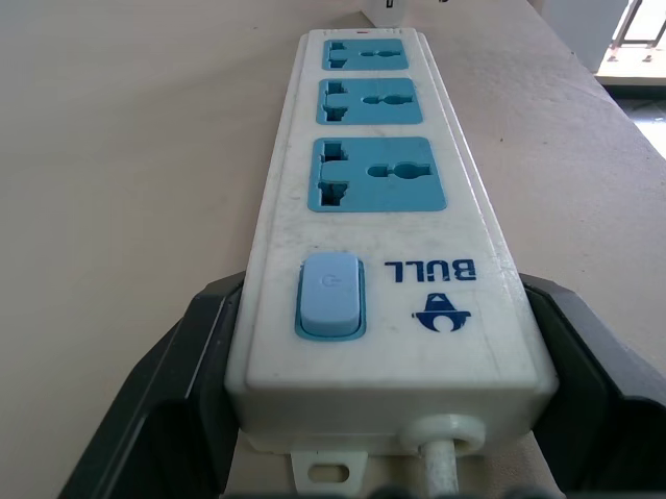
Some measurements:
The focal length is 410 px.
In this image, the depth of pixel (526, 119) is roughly 0.198 m.
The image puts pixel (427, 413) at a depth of 0.073 m.
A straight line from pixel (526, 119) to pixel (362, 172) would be 0.130 m long.
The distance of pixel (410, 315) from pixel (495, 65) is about 0.221 m.
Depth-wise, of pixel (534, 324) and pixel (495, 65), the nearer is pixel (534, 324).
